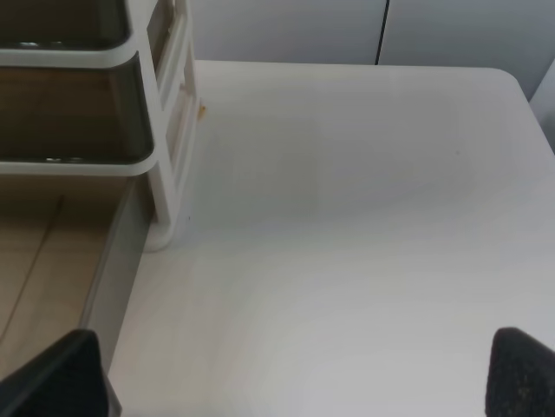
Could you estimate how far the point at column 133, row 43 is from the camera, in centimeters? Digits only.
30.5
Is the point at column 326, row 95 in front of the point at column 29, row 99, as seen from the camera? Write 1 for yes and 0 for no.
0
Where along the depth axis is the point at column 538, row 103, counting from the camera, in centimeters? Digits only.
65.4
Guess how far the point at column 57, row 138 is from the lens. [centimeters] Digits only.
35.5
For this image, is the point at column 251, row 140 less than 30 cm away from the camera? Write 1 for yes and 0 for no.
0
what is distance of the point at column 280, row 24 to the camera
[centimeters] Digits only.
61.4
